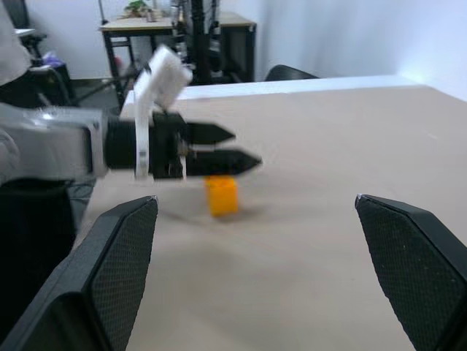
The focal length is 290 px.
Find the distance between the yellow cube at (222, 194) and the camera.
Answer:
12.1 in
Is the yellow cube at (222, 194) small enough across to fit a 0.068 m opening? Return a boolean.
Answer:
true
